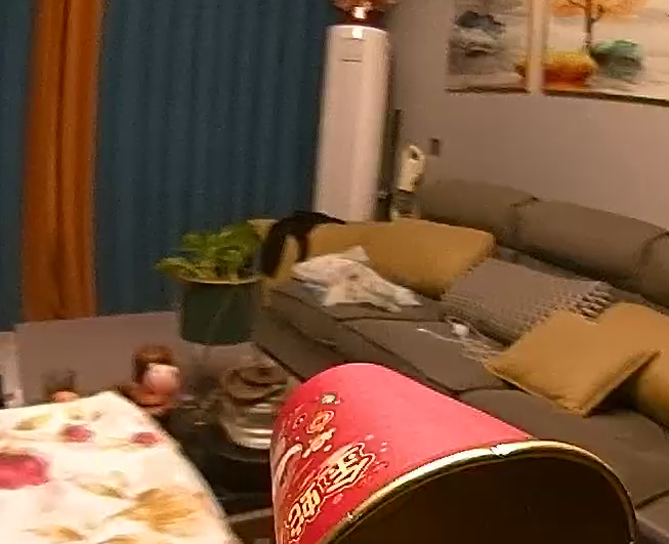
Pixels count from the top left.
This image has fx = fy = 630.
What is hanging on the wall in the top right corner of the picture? Framed paintings
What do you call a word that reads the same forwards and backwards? A palindrome
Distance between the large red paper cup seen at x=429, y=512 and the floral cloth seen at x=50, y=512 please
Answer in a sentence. Between the large red paper cup seen at x=429, y=512 and the floral cloth seen at x=50, y=512, the distance is 0.3 m.
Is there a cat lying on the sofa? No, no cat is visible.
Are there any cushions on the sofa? Yes, there are several cushions on the sofa.
